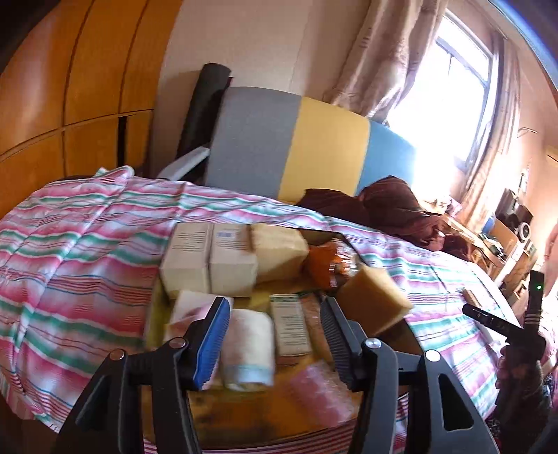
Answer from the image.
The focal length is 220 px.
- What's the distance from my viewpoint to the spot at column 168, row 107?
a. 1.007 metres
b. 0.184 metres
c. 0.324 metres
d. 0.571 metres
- a
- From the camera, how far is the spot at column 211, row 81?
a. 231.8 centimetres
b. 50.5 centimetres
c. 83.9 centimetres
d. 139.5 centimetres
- c
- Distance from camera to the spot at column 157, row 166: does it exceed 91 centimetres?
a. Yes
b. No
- a
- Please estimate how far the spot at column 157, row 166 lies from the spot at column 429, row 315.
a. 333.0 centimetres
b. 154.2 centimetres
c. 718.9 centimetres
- b
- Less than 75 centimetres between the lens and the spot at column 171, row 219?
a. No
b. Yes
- b
